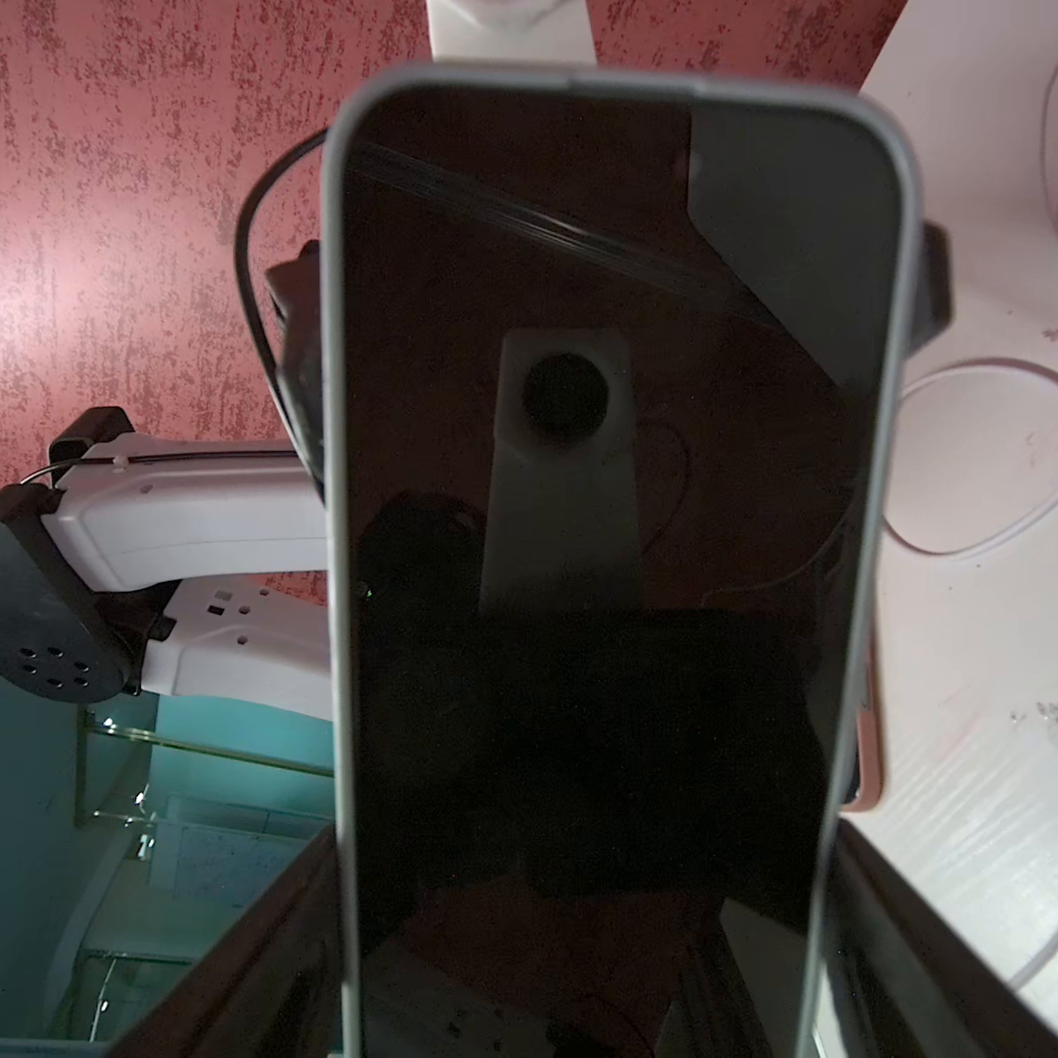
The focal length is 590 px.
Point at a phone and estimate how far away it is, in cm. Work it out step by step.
Location: (619, 258)
Endpoints: (330, 559), (872, 563)
Span in the image = √((872 − 330)² + (563 − 559)²) = 542 px
Actual span ≈ 7.3 cm
Distance from the camera = focal length × actual span / span in the image = 590 × 7.3 / 542 = 7.9 cm
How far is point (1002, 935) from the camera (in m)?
0.21
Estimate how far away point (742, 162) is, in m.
0.07
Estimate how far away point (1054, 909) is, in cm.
19.9
